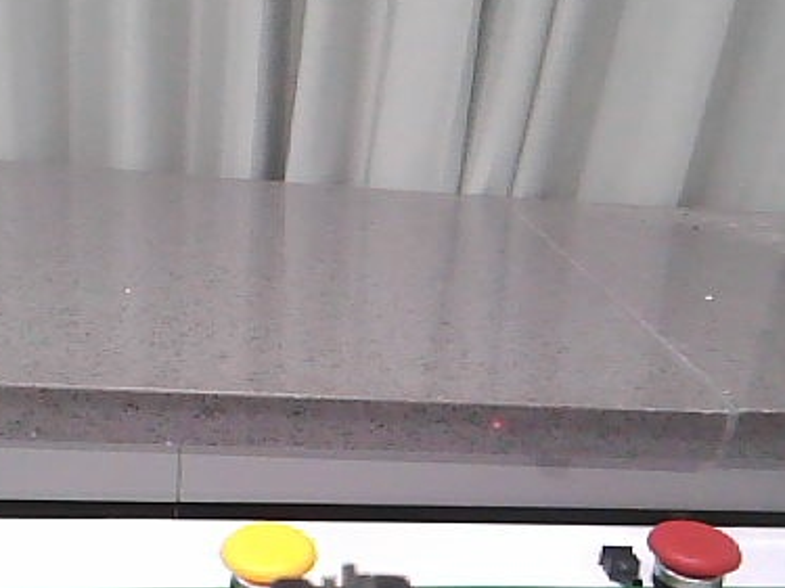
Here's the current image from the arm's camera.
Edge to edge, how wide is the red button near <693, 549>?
~1.4 inches.
